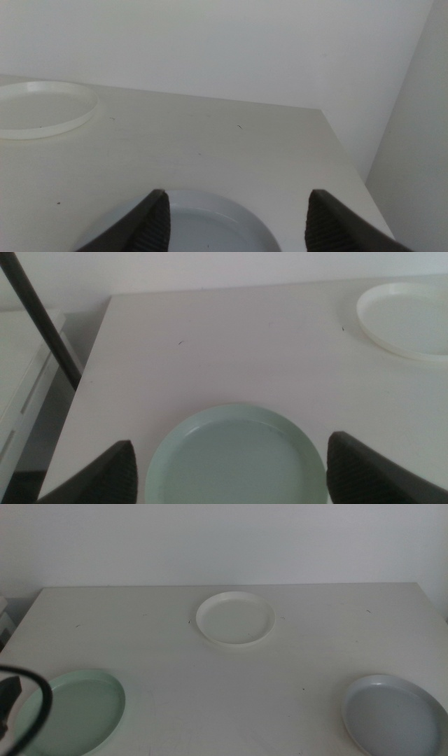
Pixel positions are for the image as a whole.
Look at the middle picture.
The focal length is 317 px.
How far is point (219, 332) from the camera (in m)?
0.525
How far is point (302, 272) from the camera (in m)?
0.590
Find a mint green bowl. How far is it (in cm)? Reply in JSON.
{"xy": [234, 456], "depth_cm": 36.1}
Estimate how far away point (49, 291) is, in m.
0.611
